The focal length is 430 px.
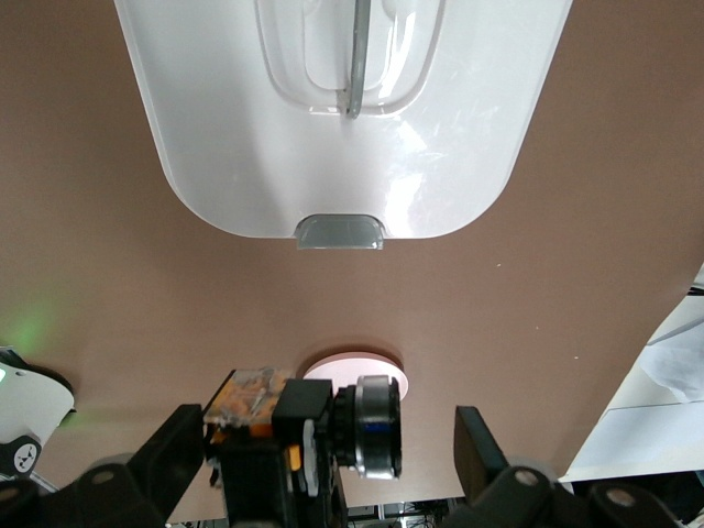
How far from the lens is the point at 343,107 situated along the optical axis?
253mm

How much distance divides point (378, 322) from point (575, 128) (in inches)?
13.83

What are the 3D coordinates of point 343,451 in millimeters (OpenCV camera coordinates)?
(-4, 67, 155)

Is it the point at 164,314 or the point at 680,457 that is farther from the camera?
the point at 680,457

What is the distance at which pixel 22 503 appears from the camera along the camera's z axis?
94 millimetres

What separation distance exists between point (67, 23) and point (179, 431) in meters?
0.373

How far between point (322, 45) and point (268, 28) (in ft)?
0.096

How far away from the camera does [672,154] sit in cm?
46.6

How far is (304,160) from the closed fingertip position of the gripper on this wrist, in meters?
0.172

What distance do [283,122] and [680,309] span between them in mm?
695

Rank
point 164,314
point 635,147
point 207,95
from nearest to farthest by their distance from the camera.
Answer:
point 207,95, point 635,147, point 164,314

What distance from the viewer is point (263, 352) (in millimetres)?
655

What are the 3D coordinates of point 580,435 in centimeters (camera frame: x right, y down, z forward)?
(49.7, 36.8, 93.5)

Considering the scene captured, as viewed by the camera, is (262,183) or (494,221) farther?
(494,221)

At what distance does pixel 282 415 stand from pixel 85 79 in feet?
1.239

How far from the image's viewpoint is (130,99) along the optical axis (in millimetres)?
388

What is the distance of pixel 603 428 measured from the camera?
3.034 ft

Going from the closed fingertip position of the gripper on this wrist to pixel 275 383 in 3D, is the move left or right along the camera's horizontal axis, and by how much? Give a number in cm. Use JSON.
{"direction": "left", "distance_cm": 2.3}

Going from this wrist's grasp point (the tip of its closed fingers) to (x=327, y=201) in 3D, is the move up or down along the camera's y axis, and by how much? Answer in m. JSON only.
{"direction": "up", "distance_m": 0.108}

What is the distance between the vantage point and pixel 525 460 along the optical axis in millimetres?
999

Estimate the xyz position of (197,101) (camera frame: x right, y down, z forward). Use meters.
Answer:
(-0.091, -0.096, 0.243)

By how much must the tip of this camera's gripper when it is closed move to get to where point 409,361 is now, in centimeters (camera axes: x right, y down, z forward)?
(9.9, 8.9, 53.3)

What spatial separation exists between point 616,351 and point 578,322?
0.130m

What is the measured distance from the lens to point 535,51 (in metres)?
0.239

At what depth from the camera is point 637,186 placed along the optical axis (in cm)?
49.3

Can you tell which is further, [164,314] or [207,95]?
[164,314]

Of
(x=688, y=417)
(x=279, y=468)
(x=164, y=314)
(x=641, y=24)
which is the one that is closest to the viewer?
(x=279, y=468)
